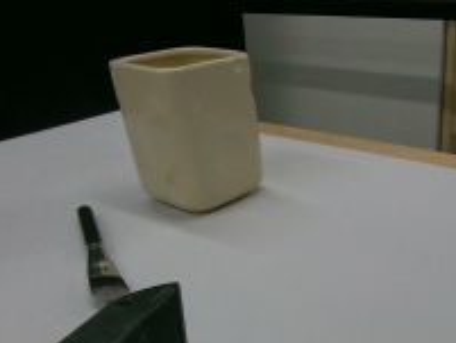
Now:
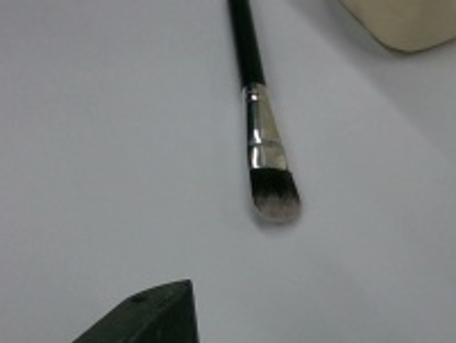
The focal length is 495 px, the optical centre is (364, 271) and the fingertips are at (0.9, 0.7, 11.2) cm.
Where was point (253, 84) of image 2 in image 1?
[93, 243]
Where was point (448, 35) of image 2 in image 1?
[230, 194]
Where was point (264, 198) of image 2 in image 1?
[98, 289]
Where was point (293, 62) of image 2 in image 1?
[125, 233]
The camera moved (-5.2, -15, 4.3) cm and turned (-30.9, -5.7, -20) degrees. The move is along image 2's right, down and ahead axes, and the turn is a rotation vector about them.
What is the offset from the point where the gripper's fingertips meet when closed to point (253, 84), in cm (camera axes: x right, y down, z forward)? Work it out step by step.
Same point in image 1: (93, 243)
Lens distortion: small
Corrected for the turn = (93, 243) rotated by (30.9, 5.7, 20) degrees = (177, -162)
Parallax in y = -162 - 84 = -246 px
Pixels from centre = -162 - 271 = -433 px
Depth = (focal length * move down - pixels from centre * move ahead) / parallax = (495 * (-15) - (-433) * 4.3) / (-246) = (-7425 - (-1861.9)) / (-246) = -5563.1 / (-246) = 22.6 cm
Right of the camera = (x - centre x) * depth / focal length = (253 - 364) * 22.6 / 495 = -5.1 cm
Down from the camera = (y - centre y) * depth / focal length = (84 - 271) * 22.6 / 495 = -8.5 cm
From the fingertips = (right, down, depth) - fingertips = (-5.1, -8.5, 22.6) - (0.9, 0.7, 11.2) = (-6.0, -9.2, 11.4) cm
Would the fingertips close on that exact spot? no
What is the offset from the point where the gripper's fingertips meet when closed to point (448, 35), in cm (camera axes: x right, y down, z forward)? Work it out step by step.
Same point in image 1: (230, 194)
Lens distortion: small
Corrected for the turn = (230, 194) rotated by (30.9, 5.7, 20) degrees = (349, -179)
Parallax in y = -179 - 35 = -214 px
Pixels from centre = -179 - 271 = -450 px
Depth = (focal length * move down - pixels from centre * move ahead) / parallax = (495 * (-15) - (-450) * 4.3) / (-214) = (-7425 - (-1935)) / (-214) = -5490 / (-214) = 25.7 cm
Right of the camera = (x - centre x) * depth / focal length = (448 - 364) * 25.7 / 495 = 4.4 cm
Down from the camera = (y - centre y) * depth / focal length = (35 - 271) * 25.7 / 495 = -12.3 cm
From the fingertips = (right, down, depth) - fingertips = (4.4, -12.3, 25.7) - (0.9, 0.7, 11.2) = (3.5, -13.0, 14.5) cm
Would the fingertips close on that exact spot? no
